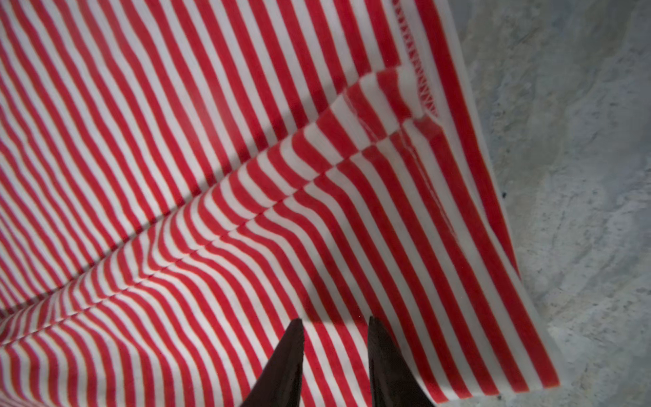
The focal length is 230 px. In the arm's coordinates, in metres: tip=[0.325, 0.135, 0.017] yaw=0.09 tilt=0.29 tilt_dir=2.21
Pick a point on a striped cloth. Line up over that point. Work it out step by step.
Striped cloth: pixel (245, 175)
Going straight down, the gripper lands at: (333, 316)
Gap right in the image ≈ -0.033 m
Gap up in the image ≈ 0.060 m
Image right, in the arm's axes = (cos(yaw), sin(yaw)) = (cos(0.09), sin(0.09)) = (0.996, 0.090)
Image up, in the arm's axes = (-sin(yaw), cos(yaw)) = (-0.090, 0.996)
Move = gap right × image right + gap up × image up = -0.033 × (0.996, 0.090) + 0.060 × (-0.090, 0.996) = (-0.038, 0.057) m
Goal = tip + move = (0.325, 0.135) + (-0.038, 0.057) = (0.287, 0.192) m
Length of the move = √((-0.038)² + 0.057²) = 0.069 m
Lined up before moving (within 0.02 m)? 0.069 ≥ 0.02, so no
